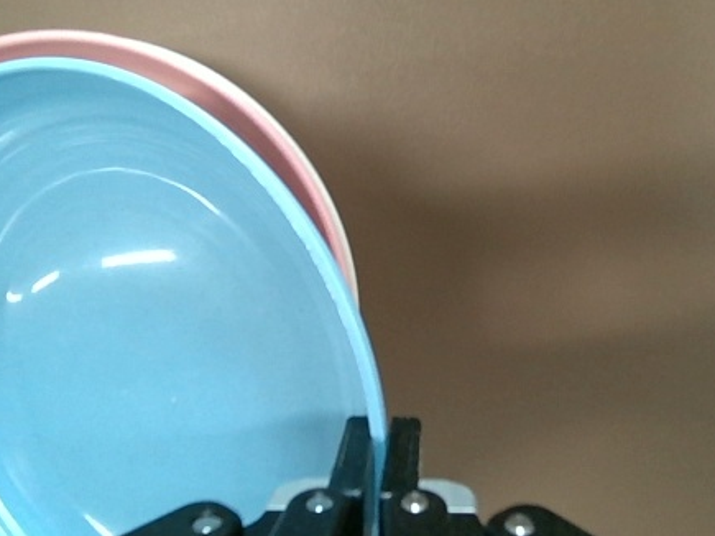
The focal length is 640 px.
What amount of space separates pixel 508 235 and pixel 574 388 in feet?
0.22

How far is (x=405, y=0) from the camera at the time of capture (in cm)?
22.9

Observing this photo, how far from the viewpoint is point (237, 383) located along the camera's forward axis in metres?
0.17

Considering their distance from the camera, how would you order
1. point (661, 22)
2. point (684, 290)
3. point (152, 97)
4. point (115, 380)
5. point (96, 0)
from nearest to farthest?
1. point (152, 97)
2. point (115, 380)
3. point (661, 22)
4. point (684, 290)
5. point (96, 0)

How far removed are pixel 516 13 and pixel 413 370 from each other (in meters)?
0.14

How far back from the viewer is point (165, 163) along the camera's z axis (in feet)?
0.52

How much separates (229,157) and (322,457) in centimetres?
7.8

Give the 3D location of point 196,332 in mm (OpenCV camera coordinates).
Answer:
(-41, 16, 169)

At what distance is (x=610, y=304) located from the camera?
0.785 feet

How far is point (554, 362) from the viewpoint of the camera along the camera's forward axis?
0.25 m

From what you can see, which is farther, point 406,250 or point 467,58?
point 406,250

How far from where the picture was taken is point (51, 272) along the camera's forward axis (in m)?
0.17

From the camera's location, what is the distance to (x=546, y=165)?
23.2 centimetres

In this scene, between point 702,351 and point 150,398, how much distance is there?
197 millimetres

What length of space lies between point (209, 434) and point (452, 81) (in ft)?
0.48

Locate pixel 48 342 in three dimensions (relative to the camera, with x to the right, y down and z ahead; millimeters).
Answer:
(-80, 19, 177)

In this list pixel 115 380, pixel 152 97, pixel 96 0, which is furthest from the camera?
pixel 96 0

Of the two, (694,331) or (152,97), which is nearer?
(152,97)

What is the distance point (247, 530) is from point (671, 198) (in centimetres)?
18.7

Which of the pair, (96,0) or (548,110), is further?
(96,0)

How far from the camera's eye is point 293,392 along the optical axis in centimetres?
16.6

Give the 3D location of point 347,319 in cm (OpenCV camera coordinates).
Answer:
(-0.2, 1.2, 15.0)

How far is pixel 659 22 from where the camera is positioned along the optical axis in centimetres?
21.2
